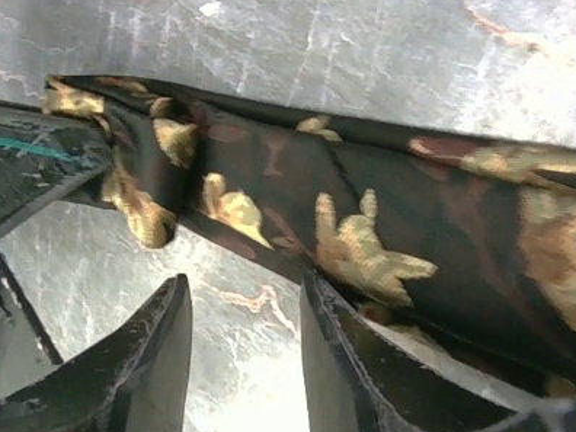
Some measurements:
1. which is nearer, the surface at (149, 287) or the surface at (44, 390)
the surface at (44, 390)
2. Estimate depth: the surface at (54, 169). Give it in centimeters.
17.5 cm
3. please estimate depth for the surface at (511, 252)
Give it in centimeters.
11.8 cm
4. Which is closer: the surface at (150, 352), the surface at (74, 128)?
the surface at (150, 352)
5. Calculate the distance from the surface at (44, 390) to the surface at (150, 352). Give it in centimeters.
1.9 cm
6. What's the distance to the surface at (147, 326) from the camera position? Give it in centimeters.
10.8 cm
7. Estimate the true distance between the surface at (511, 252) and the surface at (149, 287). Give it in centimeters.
12.8 cm
